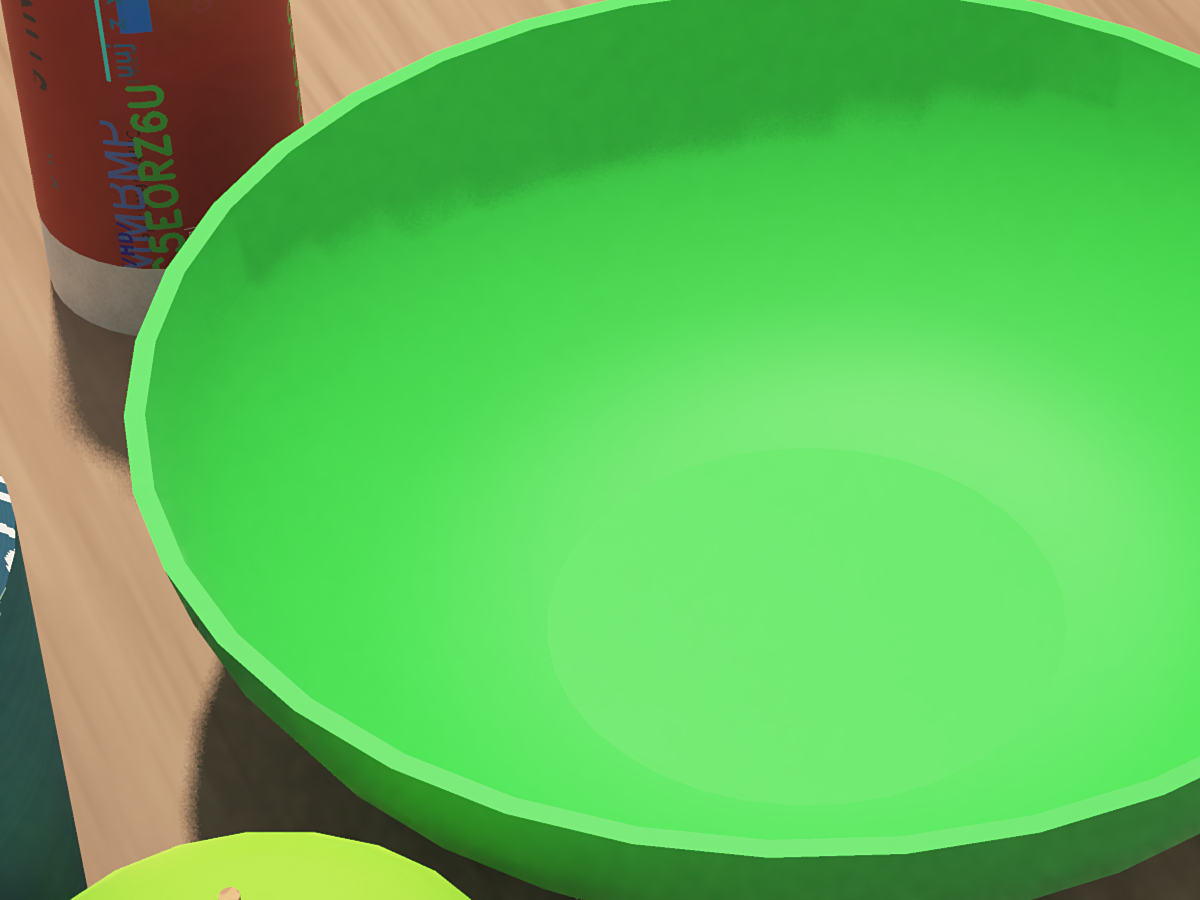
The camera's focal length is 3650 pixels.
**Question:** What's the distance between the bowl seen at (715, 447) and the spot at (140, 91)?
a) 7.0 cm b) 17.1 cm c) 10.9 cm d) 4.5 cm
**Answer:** c

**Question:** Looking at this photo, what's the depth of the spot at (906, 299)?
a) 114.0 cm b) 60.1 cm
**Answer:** b

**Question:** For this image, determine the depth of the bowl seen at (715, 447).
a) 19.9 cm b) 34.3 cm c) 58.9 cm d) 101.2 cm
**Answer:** c

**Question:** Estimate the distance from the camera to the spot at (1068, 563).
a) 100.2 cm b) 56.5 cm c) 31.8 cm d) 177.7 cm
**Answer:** b

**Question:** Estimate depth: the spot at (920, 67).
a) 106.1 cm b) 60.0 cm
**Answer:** b

